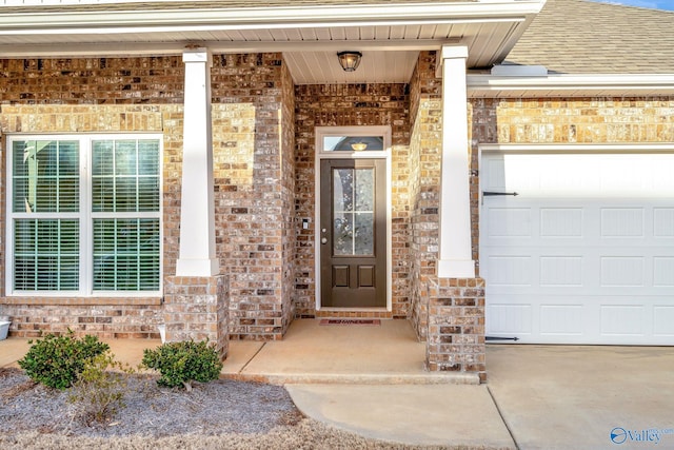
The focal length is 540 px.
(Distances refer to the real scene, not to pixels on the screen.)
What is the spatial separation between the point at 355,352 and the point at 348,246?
207 centimetres

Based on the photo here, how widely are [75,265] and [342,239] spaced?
3.19 metres

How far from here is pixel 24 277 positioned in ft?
19.9

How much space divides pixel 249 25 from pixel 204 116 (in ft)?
2.86

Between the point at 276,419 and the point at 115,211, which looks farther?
the point at 115,211

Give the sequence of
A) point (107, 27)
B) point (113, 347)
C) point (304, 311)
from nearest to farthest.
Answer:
point (107, 27) → point (113, 347) → point (304, 311)

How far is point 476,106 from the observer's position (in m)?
5.80

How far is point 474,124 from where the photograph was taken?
5773mm

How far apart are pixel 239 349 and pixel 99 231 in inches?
84.4

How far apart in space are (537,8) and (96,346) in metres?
4.31

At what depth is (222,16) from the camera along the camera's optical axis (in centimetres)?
440

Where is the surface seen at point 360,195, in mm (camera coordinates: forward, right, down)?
(7039, 310, -386)

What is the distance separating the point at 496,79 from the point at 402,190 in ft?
6.07

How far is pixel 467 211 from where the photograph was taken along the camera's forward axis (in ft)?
15.0

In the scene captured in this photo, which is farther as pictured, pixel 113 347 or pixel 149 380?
pixel 113 347

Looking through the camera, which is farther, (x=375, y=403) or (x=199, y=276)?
(x=199, y=276)

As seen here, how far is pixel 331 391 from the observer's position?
4.26 metres

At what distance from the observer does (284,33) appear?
4.62m

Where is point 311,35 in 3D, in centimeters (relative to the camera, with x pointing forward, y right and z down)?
(468, -22, -165)

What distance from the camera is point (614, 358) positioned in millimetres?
5262

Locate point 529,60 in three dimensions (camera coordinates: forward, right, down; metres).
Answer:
(5.86, 2.10, -1.79)

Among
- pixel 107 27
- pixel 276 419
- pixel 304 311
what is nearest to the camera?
pixel 276 419

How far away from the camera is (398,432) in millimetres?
3445
